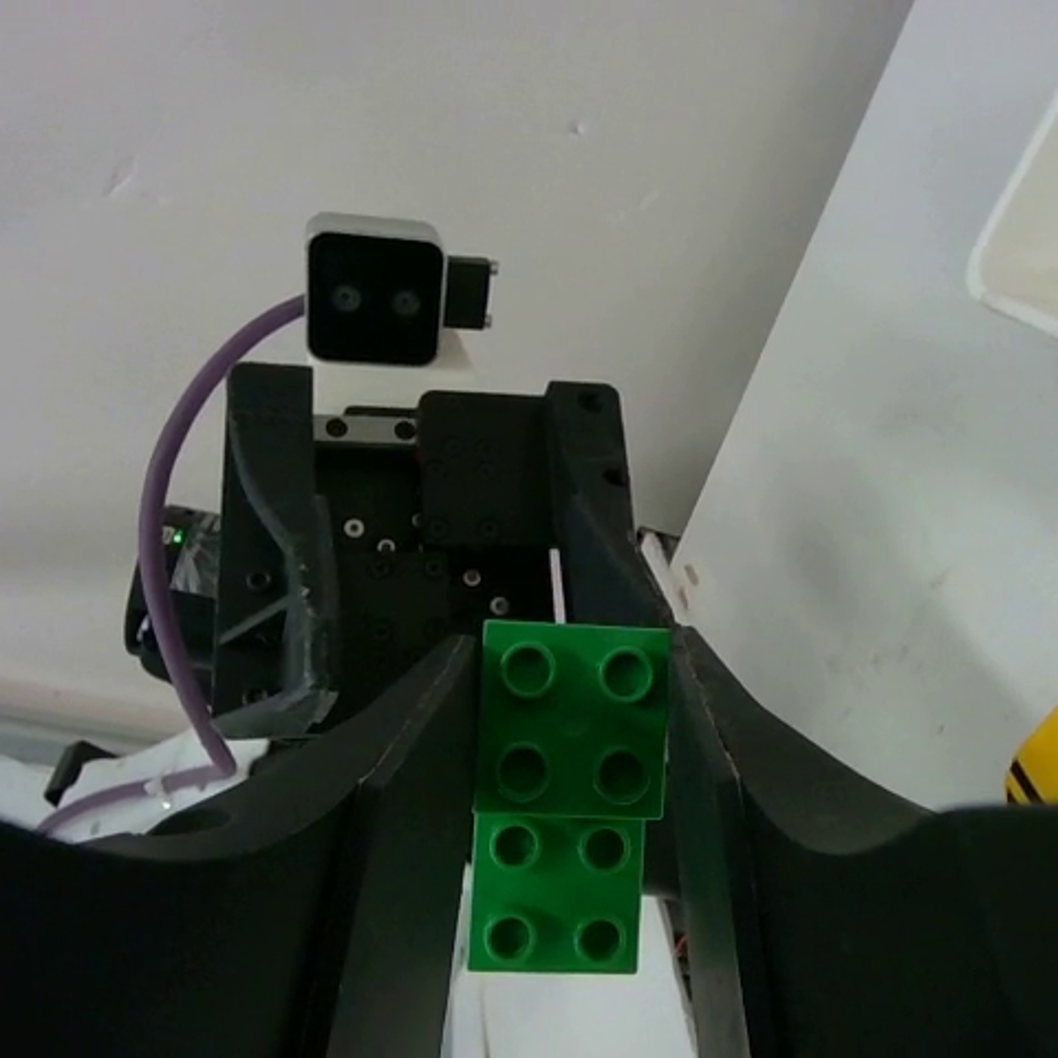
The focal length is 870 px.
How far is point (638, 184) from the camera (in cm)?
61.5
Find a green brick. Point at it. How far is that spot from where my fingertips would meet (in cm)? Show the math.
Where the fingertips would meet: at (575, 648), depth ~ 14.9 cm
Green brick: at (574, 695), depth ~ 14.4 cm
Ahead = object depth - fingertip depth = 14.4 - 14.9 = -0.5 cm
Right of the fingertips ~ 0.0 cm
Down from the fingertips ~ 0.7 cm
Distance = sqrt(ahead**2 + right**2 + down**2) = sqrt((-0.5)**2 + 0.0**2 + 0.7**2) = 0.9 cm
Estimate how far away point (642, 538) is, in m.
0.74
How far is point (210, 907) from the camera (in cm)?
4.9
